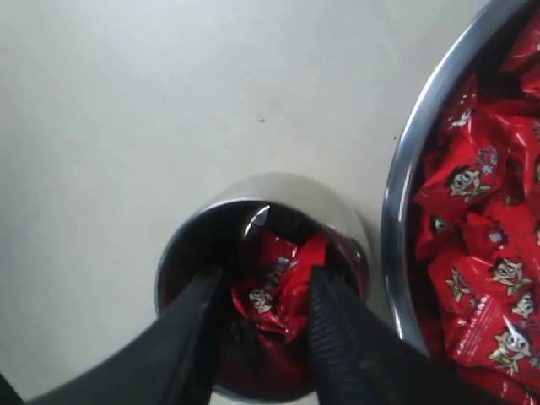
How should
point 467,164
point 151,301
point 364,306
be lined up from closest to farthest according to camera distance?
point 364,306, point 467,164, point 151,301

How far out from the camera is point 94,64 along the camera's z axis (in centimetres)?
22.1

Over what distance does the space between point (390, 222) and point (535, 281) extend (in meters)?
0.07

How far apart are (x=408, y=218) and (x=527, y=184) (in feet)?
0.14

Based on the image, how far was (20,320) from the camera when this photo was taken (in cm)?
24.5

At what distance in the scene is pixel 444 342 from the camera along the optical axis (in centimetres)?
17.4

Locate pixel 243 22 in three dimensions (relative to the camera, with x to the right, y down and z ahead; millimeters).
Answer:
(-12, -78, 202)

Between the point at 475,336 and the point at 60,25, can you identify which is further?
the point at 60,25

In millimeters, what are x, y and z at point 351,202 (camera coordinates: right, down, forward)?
(39, 9, 199)

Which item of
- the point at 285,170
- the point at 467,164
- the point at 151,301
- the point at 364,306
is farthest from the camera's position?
the point at 151,301

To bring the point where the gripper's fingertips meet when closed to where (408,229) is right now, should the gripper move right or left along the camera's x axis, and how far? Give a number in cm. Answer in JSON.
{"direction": "right", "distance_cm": 5.4}

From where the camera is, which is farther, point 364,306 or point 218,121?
point 218,121

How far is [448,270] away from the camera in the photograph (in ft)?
0.57

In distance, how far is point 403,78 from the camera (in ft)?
0.62

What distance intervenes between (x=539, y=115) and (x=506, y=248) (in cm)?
5.4

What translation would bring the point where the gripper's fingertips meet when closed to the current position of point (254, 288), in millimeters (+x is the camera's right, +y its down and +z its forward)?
(-5, 10, 48)

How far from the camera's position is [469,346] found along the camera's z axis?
16.7cm

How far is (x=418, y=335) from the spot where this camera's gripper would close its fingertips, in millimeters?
74

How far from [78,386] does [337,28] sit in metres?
0.18

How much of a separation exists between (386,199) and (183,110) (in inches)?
4.41

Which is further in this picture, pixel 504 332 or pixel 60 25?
pixel 60 25

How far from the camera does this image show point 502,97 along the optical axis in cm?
16.6

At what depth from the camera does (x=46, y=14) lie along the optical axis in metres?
0.22

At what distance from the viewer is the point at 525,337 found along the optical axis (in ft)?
0.53

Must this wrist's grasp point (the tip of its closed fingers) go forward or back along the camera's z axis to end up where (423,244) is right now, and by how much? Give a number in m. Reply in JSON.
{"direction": "forward", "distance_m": 0.051}

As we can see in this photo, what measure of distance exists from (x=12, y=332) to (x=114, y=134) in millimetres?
136

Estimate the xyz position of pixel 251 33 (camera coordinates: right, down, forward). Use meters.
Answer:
(-0.009, -0.073, 0.201)
